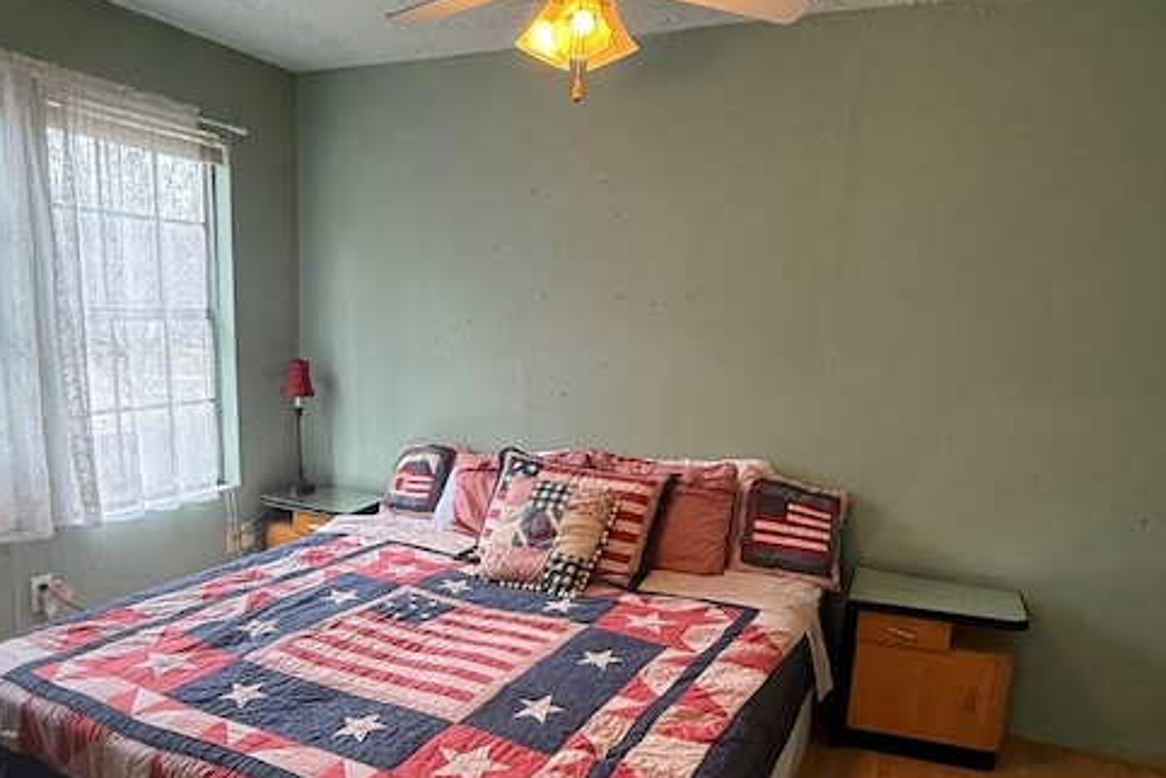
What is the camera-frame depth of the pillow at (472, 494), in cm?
324.0
